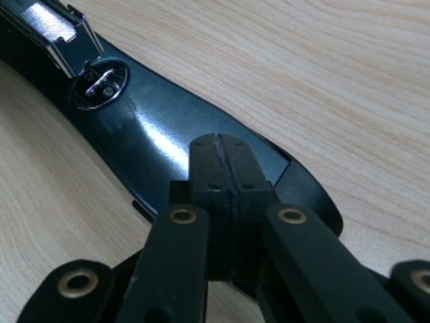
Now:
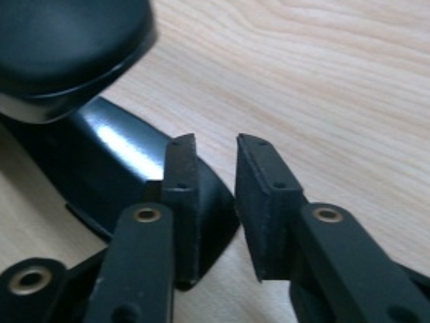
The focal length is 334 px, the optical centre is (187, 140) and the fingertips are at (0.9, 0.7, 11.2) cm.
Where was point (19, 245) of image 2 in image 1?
[66, 245]
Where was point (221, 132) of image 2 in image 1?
[292, 127]
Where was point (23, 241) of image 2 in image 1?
[72, 241]
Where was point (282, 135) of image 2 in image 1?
[364, 133]
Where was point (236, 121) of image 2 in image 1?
[309, 115]
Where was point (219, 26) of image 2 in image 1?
[283, 4]
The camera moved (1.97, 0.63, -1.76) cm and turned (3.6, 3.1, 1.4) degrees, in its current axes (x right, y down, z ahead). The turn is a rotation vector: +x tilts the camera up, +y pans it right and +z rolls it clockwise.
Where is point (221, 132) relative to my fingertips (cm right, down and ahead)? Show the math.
In image 1: (292, 127)
Lens distortion: small
Corrected for the turn = (292, 127) rotated by (-3.6, -3.1, -1.4) degrees = (272, 146)
Shift in x = 272 - 221 = 51 px
Pixels from centre = 272 - 187 = 85 px
Depth = (focal length · move right - pixels from centre · move ahead) / shift = (334 · 1.97 - 85 · (-1.76)) / 51 = (657.98 - (-149.6)) / 51 = 807.58 / 51 = 15.8 cm
Right of the camera = (x - centre x) · depth / focal length = (221 - 187) · 15.8 / 334 = 1.6 cm
Down from the camera = (y - centre y) · depth / focal length = (132 - 140) · 15.8 / 334 = -0.4 cm
From the fingertips = (right, down, depth) - fingertips = (1.6, -0.4, 15.8) - (0.9, 0.7, 11.2) = (0.7, -1.1, 4.6) cm
If I closed now, would that point be between the fingertips? no
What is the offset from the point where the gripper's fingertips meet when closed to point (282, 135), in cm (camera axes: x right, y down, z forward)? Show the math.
In image 1: (364, 133)
Lens distortion: small
Corrected for the turn = (364, 133) rotated by (-3.6, -3.1, -1.4) degrees = (342, 150)
Shift in x = 342 - 282 = 60 px
Pixels from centre = 342 - 187 = 155 px
Depth = (focal length · move right - pixels from centre · move ahead) / shift = (334 · 1.97 - 155 · (-1.76)) / 60 = (657.98 - (-272.8)) / 60 = 930.78 / 60 = 15.5 cm
Right of the camera = (x - centre x) · depth / focal length = (282 - 187) · 15.5 / 334 = 4.4 cm
Down from the camera = (y - centre y) · depth / focal length = (135 - 140) · 15.5 / 334 = -0.2 cm
From the fingertips = (right, down, depth) - fingertips = (4.4, -0.2, 15.5) - (0.9, 0.7, 11.2) = (3.5, -0.9, 4.3) cm
If I closed now, would that point be between the fingertips? no
